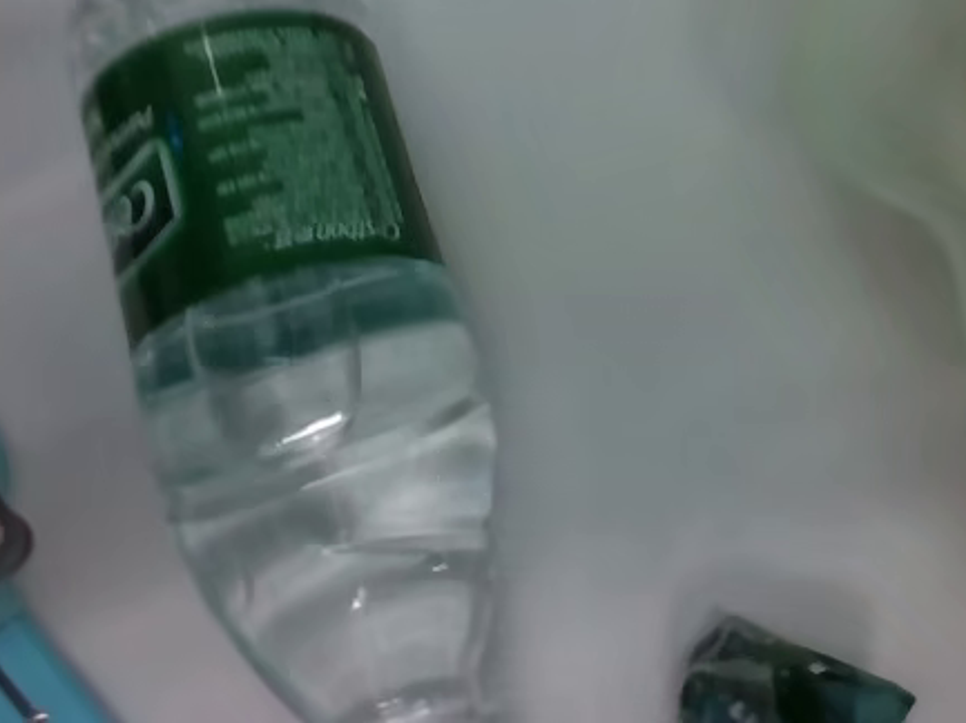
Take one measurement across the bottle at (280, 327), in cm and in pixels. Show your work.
Real size ≈ 5.8 cm
Opposite edges: (131, 359), (457, 291)
Size in the image = sqrt((457 - 131)^2 + (359 - 291)^2) = 333 px
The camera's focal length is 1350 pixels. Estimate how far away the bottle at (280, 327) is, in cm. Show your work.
Distance from the camera = focal length * real size / size in the image = 1350 * 5.8 / 333 = 23.5 cm
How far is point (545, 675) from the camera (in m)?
0.26
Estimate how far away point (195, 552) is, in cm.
22.5
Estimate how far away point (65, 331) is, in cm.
28.9
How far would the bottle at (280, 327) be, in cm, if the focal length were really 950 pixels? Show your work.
Distance from the camera = focal length * real size / size in the image = 950 * 5.8 / 333 = 16.5 cm
